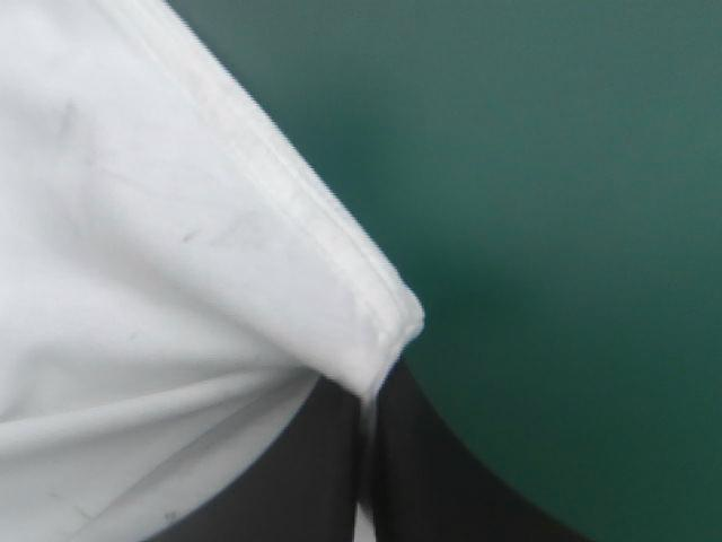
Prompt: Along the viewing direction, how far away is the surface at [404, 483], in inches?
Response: 2.9in

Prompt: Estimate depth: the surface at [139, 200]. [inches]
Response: 4.9in

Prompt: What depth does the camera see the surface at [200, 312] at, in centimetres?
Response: 12.5cm

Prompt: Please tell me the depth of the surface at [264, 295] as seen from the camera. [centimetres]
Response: 12.0cm

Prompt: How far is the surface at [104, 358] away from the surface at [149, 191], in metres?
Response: 0.040m

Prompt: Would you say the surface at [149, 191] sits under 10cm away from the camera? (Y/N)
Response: N

